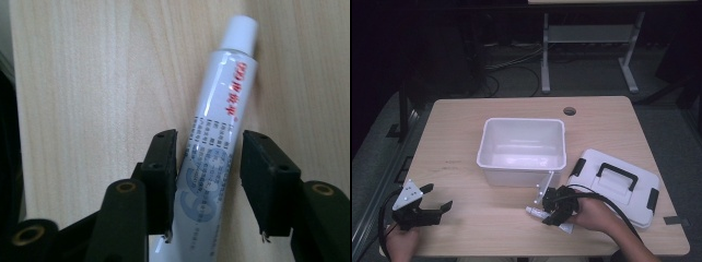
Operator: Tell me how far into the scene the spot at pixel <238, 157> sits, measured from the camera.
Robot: 10.5cm
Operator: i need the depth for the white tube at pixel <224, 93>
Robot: 9.8cm
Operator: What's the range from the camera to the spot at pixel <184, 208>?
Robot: 9.0cm
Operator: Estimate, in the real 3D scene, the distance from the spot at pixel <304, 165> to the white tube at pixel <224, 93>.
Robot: 5.4cm
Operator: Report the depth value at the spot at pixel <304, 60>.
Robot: 11.4cm
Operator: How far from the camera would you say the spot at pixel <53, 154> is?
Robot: 12.5cm
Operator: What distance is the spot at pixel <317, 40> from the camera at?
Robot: 11.4cm
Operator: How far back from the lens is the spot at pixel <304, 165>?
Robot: 11.1cm
